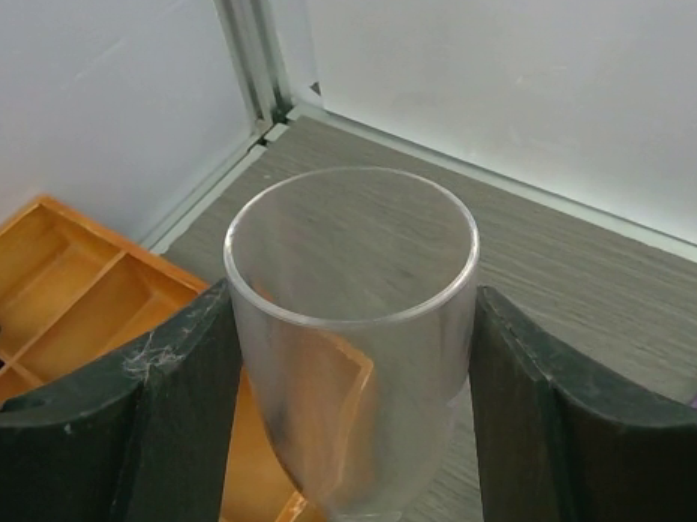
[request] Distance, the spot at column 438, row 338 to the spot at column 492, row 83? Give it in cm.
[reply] 29.6 cm.
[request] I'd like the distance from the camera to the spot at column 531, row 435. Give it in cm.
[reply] 9.1 cm.
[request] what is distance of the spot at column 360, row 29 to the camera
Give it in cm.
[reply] 40.6 cm.
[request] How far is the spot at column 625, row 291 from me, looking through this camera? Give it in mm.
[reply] 345 mm.
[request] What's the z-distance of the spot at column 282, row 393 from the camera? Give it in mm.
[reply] 128 mm.
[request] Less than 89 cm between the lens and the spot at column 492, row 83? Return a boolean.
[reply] True
